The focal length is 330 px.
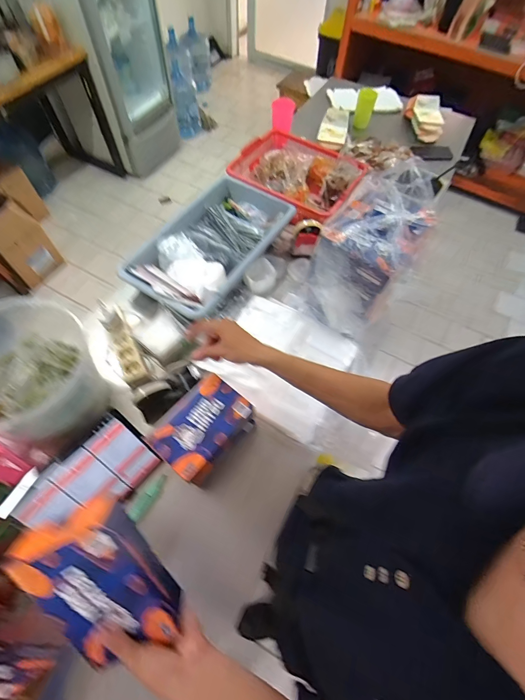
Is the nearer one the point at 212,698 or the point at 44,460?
the point at 212,698

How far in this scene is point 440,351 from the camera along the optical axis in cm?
194.1

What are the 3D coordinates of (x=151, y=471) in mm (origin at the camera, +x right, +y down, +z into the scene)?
(-240, 263, 714)

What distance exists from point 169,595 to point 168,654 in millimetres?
55

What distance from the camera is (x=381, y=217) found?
0.719 meters

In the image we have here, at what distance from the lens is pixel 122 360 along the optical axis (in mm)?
817

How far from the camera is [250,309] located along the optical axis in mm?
903

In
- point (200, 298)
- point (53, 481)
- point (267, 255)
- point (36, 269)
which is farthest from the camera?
point (36, 269)

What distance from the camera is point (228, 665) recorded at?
1.270 feet

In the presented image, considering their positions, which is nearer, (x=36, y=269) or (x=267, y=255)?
(x=267, y=255)

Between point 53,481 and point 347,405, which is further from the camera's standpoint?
point 53,481

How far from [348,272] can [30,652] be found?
91.4cm

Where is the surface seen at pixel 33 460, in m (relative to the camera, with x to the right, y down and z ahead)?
(-0.523, 0.252, 0.756)

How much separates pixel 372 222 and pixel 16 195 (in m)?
2.504

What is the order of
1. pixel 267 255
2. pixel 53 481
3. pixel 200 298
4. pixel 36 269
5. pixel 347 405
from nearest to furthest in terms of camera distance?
pixel 347 405, pixel 53 481, pixel 200 298, pixel 267 255, pixel 36 269

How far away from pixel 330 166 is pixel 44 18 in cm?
204.4

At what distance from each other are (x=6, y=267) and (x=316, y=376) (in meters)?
2.045

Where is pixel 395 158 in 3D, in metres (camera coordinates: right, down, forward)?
(0.502, -0.724, 1.251)

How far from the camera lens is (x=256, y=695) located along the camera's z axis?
1.223ft

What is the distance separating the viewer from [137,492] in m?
0.693

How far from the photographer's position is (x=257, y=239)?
0.999m

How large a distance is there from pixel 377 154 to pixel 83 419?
4.378 ft

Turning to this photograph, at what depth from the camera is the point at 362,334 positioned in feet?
2.840
